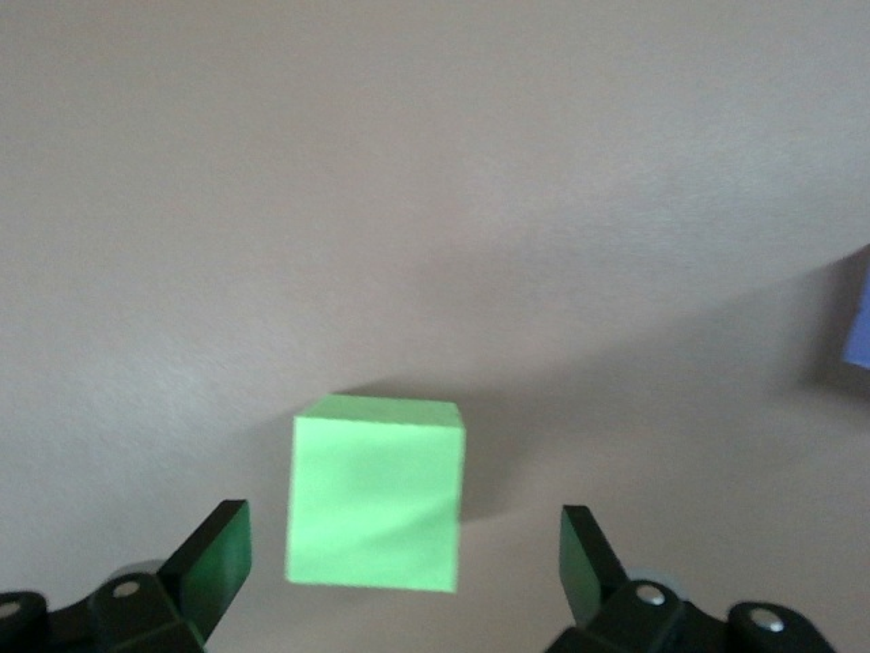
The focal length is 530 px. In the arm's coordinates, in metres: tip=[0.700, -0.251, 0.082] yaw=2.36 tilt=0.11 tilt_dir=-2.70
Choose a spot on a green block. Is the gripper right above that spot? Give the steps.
Green block: pixel (375, 479)
Going straight down, the gripper lands at: (408, 508)
Gap right in the image: about -0.011 m
Gap up in the image: about 0.011 m
Image right, in the arm's axes = (cos(yaw), sin(yaw)) = (cos(2.36), sin(2.36)) = (-0.710, 0.704)
Image up, in the arm's axes = (-sin(yaw), cos(yaw)) = (-0.704, -0.710)
Move = gap right * image right + gap up * image up = -0.011 * (-0.710, 0.704) + 0.011 * (-0.704, -0.710) = (0.000, -0.016) m
Target = tip + move = (0.700, -0.251) + (0.000, -0.016) = (0.700, -0.267) m
Length of the move = sqrt(0.000^2 + (-0.016)^2) = 0.016 m
Lined up (within 0.02 m)? 0.016 < 0.02, so yes
